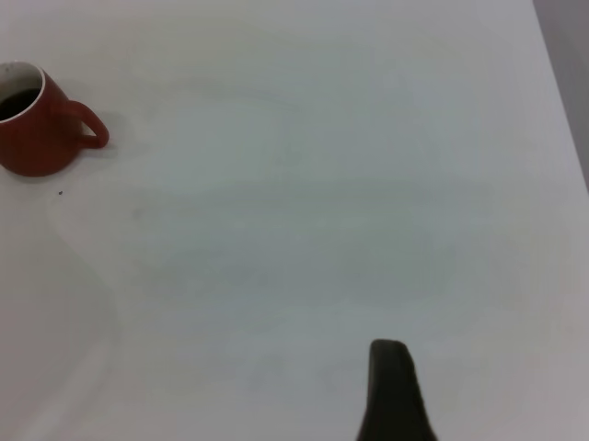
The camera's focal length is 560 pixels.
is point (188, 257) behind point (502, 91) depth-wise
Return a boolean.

False

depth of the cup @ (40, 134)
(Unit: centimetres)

53.3 centimetres.

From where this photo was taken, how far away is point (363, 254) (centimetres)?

52.0 centimetres.

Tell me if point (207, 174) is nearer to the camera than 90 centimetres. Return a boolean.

True

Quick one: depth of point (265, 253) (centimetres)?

52.4 centimetres.

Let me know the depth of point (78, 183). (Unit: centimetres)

56.9 centimetres.

